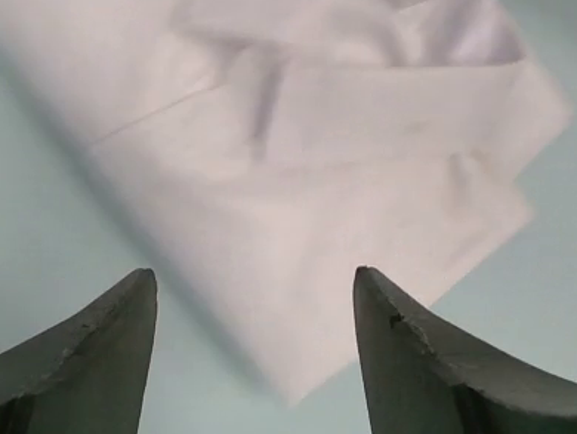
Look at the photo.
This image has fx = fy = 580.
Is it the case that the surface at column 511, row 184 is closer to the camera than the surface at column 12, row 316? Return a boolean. false
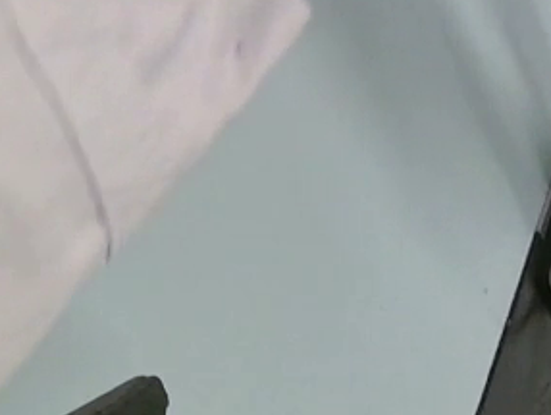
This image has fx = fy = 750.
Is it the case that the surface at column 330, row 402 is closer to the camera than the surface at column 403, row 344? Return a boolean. true
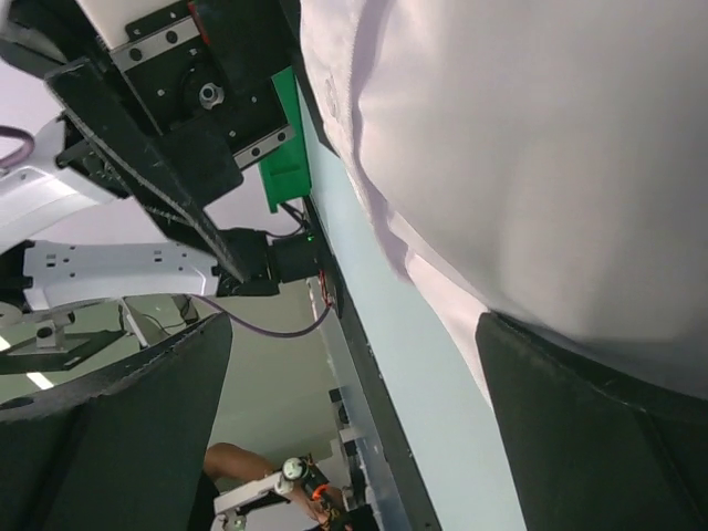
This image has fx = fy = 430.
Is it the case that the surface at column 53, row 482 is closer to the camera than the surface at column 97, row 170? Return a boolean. true
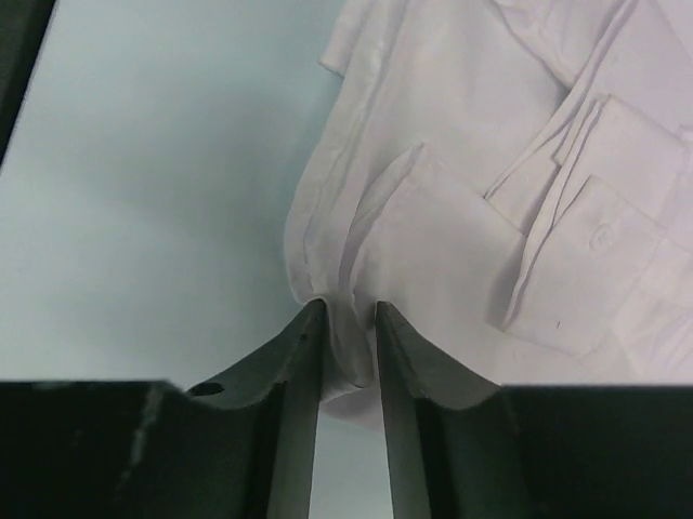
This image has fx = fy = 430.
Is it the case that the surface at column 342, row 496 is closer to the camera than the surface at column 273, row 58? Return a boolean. false
